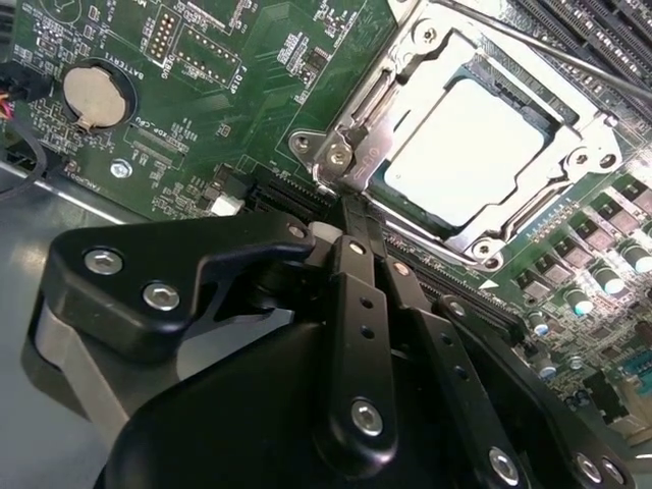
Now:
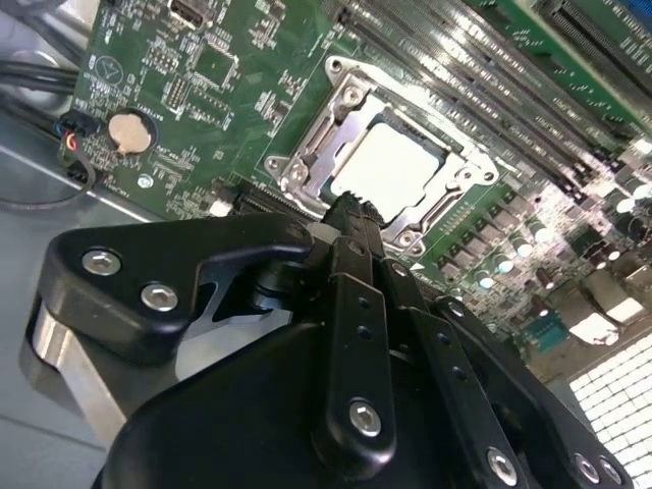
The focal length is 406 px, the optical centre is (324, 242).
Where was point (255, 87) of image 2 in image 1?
[278, 25]
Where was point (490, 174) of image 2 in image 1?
[610, 157]
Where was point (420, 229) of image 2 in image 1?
[501, 236]
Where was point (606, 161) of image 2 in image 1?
out of view
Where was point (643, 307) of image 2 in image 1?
out of view
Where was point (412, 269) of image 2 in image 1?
[481, 288]
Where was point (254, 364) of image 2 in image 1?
on the gripper
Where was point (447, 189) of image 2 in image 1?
[549, 180]
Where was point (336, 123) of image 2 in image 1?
[399, 81]
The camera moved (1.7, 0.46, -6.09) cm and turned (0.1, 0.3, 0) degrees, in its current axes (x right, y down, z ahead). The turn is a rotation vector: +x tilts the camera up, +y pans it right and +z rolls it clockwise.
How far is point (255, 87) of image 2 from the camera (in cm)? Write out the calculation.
Match in image 1: (278, 25)
Lens distortion: small
Without the rotation = (278, 25) rotated by (-0.1, -0.3, 0) degrees = (276, 26)
Disparity in y = 26 - 87 = -61 px
Pixels from centre = 26 - 242 = -216 px
Depth = (focal length · move down - pixels from centre · move ahead) / disparity = (406 · 0.46 - (-216) · (-6.09)) / (-61) = (186.76 - 1315.44) / (-61) = -1128.68 / (-61) = 18.5 cm
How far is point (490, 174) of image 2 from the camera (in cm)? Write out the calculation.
Match in image 1: (610, 157)
Lens distortion: small
Without the rotation = (610, 157) rotated by (-0.1, -0.3, 0) degrees = (607, 158)
Disparity in x = 607 - 490 = 117 px
Pixels from centre = 607 - 324 = 283 px
Depth = (focal length · move right - pixels from centre · move ahead) / disparity = (406 · 1.7 - 283 · (-6.09)) / 117 = (690.2 - (-1723.47)) / 117 = 2413.67 / 117 = 20.6 cm
